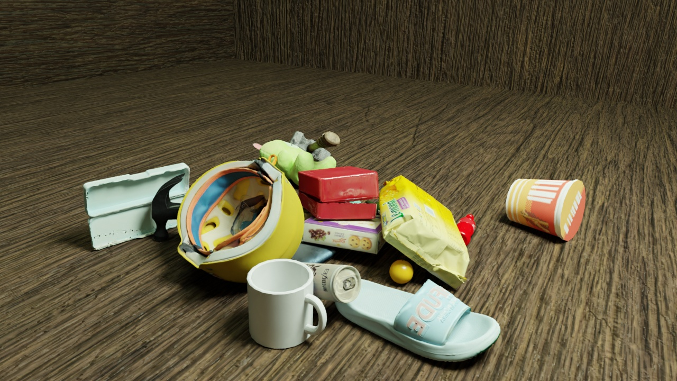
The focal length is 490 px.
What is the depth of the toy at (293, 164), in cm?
124.0
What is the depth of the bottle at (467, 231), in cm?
98.7
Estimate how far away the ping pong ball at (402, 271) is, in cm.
82.0
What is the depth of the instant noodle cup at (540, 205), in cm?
102.0
